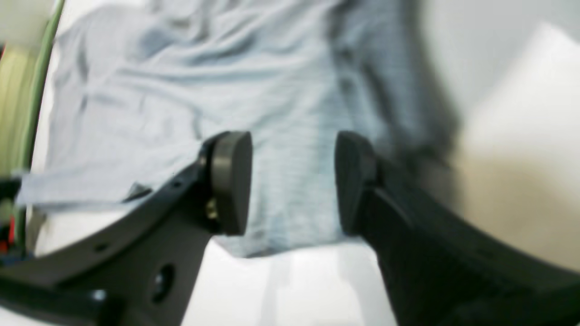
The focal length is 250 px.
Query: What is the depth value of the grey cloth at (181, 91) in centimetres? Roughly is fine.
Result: Approximately 29 cm.
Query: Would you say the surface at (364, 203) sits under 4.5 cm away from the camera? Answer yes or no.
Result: No
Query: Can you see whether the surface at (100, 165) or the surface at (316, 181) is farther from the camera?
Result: Looks like the surface at (100, 165).
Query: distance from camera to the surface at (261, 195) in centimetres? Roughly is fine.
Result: It's roughly 22 cm from the lens.
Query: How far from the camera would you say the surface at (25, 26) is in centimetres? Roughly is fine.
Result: The camera is 57 cm from the surface at (25, 26).
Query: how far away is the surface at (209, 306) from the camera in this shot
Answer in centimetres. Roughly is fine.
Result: Roughly 24 cm.
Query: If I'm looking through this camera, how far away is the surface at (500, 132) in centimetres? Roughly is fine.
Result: Approximately 14 cm.
